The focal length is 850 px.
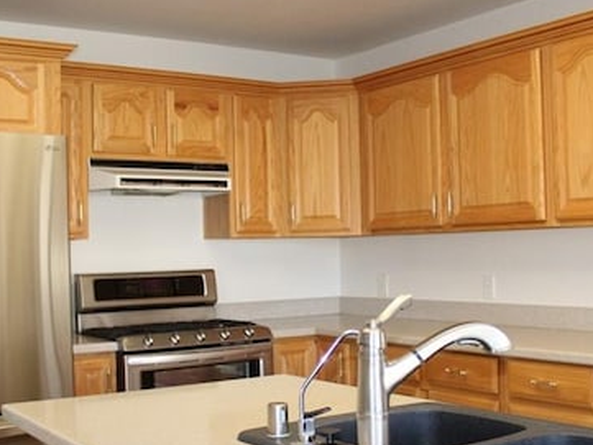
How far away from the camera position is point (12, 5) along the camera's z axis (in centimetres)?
403

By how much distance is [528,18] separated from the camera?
13.6 ft

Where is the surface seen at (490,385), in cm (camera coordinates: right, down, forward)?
(80, 67, 348)

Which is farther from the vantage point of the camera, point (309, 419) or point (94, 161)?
point (94, 161)

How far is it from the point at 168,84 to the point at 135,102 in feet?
0.68

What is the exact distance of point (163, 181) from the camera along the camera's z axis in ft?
13.8

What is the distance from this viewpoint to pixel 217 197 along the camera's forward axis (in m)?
4.71

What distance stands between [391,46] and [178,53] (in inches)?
48.0

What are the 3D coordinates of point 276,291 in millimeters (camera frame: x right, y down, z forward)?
(-116, 409, 5050)

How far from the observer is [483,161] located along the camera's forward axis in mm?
3921

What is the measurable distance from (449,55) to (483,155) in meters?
0.53

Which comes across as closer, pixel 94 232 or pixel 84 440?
pixel 84 440

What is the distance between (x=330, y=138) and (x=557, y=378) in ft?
6.66

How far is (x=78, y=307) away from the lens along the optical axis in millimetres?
4326

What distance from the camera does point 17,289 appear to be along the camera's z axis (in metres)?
3.42

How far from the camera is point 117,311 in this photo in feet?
14.5

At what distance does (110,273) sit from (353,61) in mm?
1976

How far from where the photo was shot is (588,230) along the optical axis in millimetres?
3808

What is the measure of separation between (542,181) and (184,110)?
6.09ft

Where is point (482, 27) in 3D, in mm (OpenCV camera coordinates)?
(948, -996, 4384)

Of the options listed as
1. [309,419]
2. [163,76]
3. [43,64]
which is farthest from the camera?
[163,76]

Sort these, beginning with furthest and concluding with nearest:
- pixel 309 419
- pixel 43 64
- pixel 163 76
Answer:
pixel 163 76, pixel 43 64, pixel 309 419
